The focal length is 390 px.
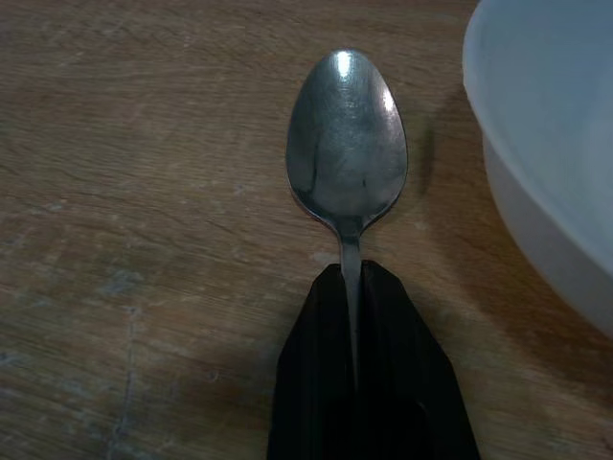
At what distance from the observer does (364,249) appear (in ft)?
0.37

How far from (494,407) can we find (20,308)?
12.8 centimetres

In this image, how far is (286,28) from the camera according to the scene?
0.17 m

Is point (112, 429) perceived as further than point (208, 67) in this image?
No

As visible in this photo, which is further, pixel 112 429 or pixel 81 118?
pixel 81 118

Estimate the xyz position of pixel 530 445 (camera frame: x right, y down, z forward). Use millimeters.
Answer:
(49, 49, 85)

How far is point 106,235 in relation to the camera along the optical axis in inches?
4.75

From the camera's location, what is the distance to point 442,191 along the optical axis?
124mm

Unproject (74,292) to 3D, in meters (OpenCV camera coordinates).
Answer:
(-0.067, 0.020, 0.111)

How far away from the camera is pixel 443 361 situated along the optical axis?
0.07 m

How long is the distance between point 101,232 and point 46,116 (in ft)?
0.21

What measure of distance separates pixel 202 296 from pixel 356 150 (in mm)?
61

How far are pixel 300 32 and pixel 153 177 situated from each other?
9.4 cm

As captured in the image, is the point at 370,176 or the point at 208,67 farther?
the point at 208,67

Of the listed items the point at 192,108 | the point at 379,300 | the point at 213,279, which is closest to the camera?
the point at 379,300

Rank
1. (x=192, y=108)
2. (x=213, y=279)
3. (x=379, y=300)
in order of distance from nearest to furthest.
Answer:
(x=379, y=300), (x=213, y=279), (x=192, y=108)

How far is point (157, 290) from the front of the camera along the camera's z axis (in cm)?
11.0

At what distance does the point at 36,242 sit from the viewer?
12.0cm

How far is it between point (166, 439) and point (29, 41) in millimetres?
184

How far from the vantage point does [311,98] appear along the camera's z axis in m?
0.12

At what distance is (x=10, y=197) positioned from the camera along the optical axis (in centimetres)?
13.0

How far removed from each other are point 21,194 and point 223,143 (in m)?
0.07

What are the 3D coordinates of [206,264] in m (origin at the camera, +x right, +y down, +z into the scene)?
(-0.030, 0.012, 0.114)
